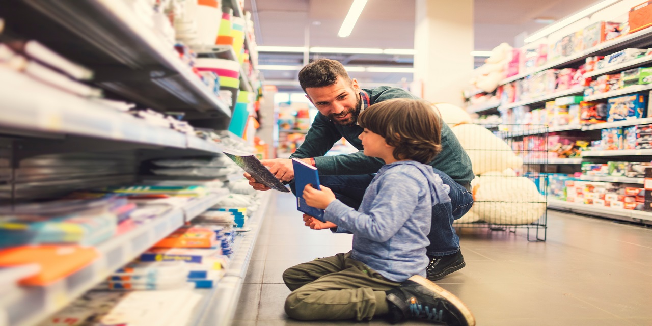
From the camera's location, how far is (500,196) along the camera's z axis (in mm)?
3164

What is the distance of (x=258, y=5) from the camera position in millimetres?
8305

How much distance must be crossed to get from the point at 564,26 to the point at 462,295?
574cm

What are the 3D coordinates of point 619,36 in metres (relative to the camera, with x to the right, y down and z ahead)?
(2.83, -1.22, 4.26)

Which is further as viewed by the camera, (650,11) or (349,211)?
(650,11)

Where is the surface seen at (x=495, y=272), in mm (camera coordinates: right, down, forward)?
(836, 539, 2180)

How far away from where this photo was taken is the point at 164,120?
1063 millimetres

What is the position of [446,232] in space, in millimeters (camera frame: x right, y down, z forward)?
(538, 309, 1965)

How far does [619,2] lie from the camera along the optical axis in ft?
17.9

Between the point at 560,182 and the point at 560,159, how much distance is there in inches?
12.1

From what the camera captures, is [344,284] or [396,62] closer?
[344,284]

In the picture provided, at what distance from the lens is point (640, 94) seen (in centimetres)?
408

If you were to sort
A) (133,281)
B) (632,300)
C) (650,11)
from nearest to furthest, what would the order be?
(133,281) < (632,300) < (650,11)

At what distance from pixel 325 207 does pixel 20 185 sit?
0.84 metres

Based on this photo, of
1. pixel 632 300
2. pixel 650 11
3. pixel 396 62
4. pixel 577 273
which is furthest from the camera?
pixel 396 62

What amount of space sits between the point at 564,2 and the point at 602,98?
4.17m

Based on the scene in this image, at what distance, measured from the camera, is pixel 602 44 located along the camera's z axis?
440 cm

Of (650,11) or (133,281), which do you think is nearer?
(133,281)

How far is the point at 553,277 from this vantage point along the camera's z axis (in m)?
2.10

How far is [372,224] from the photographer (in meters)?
1.36

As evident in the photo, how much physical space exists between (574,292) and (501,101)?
4.78 m

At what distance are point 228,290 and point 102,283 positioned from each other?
33 centimetres

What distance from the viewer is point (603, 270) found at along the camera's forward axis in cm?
225
